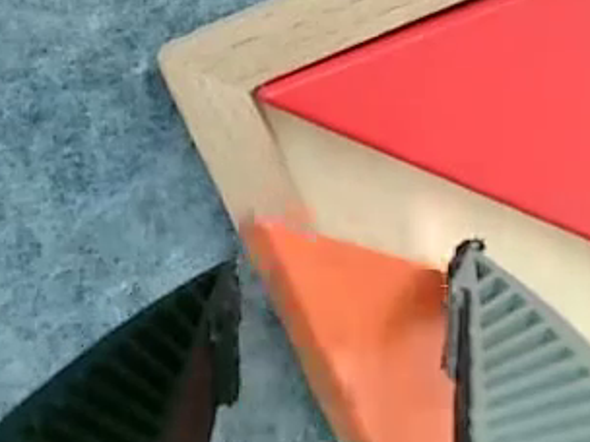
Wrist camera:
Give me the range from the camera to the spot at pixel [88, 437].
0.096 m
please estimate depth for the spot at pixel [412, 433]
0.135 m
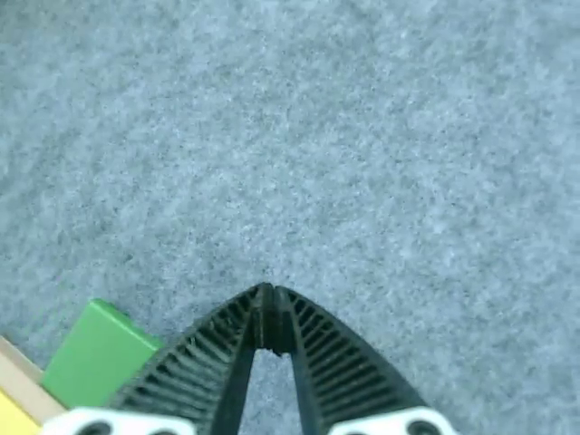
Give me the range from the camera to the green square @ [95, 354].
0.147 m
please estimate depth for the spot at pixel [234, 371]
0.092 m
